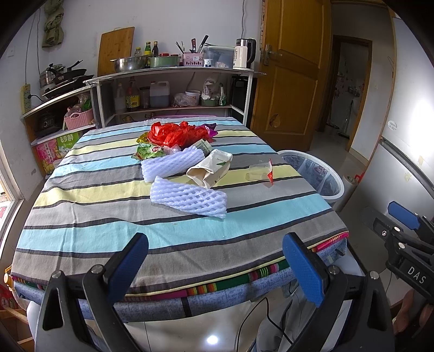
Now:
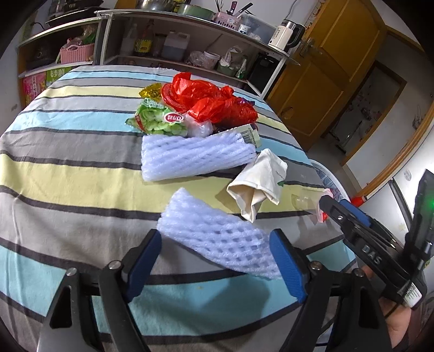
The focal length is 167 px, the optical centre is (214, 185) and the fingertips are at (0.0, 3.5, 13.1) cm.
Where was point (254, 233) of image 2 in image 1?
[195, 188]
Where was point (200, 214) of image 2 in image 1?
[165, 184]
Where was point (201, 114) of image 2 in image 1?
[169, 143]
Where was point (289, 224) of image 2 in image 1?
[241, 190]
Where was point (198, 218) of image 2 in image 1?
[165, 186]
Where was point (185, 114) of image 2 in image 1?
[163, 145]
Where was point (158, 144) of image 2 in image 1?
[148, 163]
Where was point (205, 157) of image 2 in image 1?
[173, 162]
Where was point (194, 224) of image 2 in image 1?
[163, 189]
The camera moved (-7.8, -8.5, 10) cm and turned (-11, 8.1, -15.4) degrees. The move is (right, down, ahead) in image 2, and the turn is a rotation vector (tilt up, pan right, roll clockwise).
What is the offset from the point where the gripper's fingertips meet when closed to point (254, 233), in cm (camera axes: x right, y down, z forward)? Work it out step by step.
In image 1: (195, 188)
Lens distortion: small
Without the rotation = (195, 188) rotated by (11, -8.1, 15.4) degrees = (174, 147)
Shift in y = 147 - 233 = -86 px
Pixels from centre = 147 - 185 = -38 px
Depth = (focal length * move down - pixels from centre * move ahead) / shift = (167 * (-8.5) - (-38) * 10) / (-86) = (-1419.5 - (-380)) / (-86) = -1039.5 / (-86) = 12.1 cm
Right of the camera ≈ 3.0 cm
Down from the camera ≈ 3.7 cm
Offset = (right, down, depth) - fingertips = (3.0, 3.7, 12.1) - (0.0, 3.5, 13.1) = (3.0, 0.2, -1.0) cm
Would closing now pinch that exact spot? maybe
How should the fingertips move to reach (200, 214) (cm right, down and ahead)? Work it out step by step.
In image 1: (165, 184)
Lens distortion: small
Without the rotation = (165, 184) rotated by (11, -8.1, 15.4) degrees = (143, 133)
Shift in y = 133 - 214 = -81 px
Pixels from centre = 133 - 185 = -52 px
Depth = (focal length * move down - pixels from centre * move ahead) / shift = (167 * (-8.5) - (-52) * 10) / (-81) = (-1419.5 - (-520)) / (-81) = -899.5 / (-81) = 11.1 cm
Right of the camera = (x - centre x) * depth / focal length = (200 - 214) * 11.1 / 167 = -0.9 cm
Down from the camera = (y - centre y) * depth / focal length = (214 - 185) * 11.1 / 167 = 1.9 cm
Offset = (right, down, depth) - fingertips = (-0.9, 1.9, 11.1) - (0.0, 3.5, 13.1) = (-0.9, -1.6, -2.0) cm
Would closing now pinch that exact spot? no
